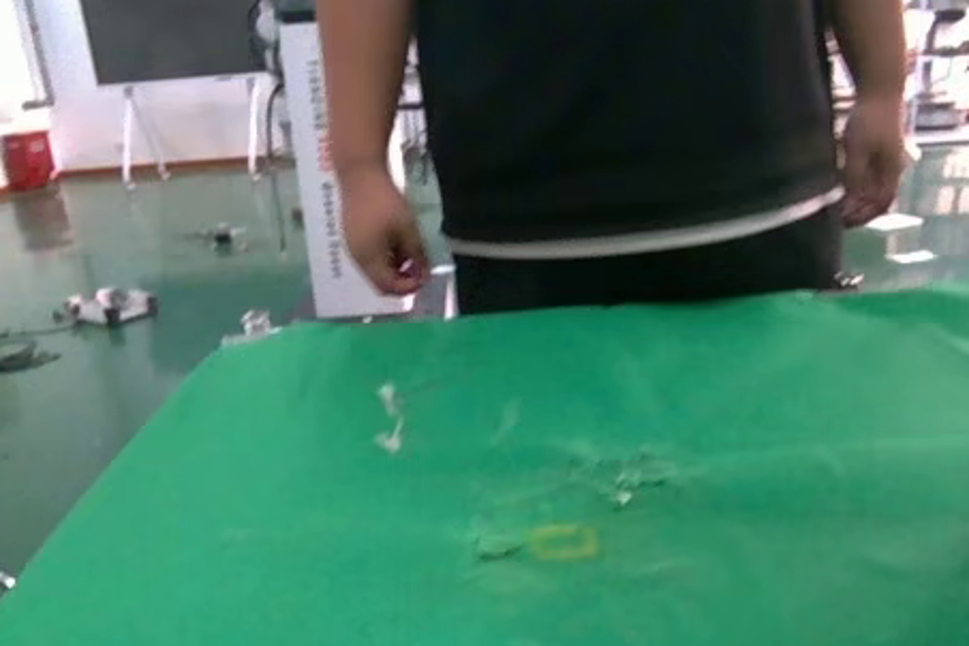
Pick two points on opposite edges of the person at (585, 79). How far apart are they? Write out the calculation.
Actual span: about 58.3 cm
Opposite edges: (326, 79), (903, 79)
Span in the image = 903 - 326 = 577 px
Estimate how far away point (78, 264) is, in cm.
445.6
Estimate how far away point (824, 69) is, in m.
0.828
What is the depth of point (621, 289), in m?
0.863
